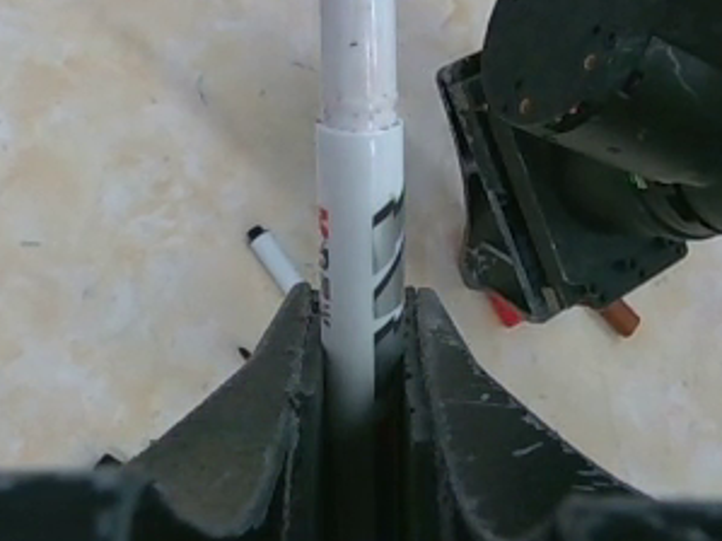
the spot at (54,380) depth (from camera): 14 inches
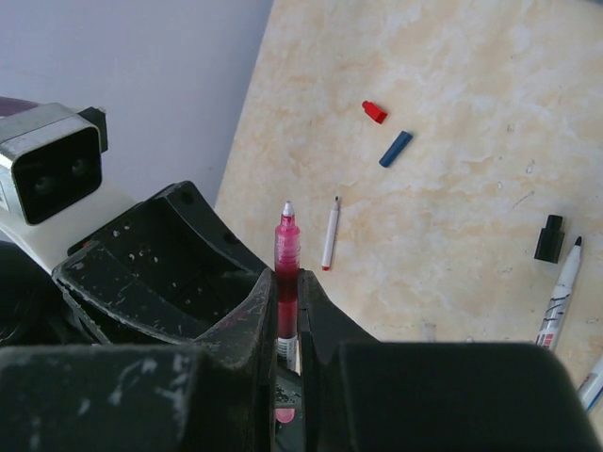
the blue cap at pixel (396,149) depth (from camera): 15 inches
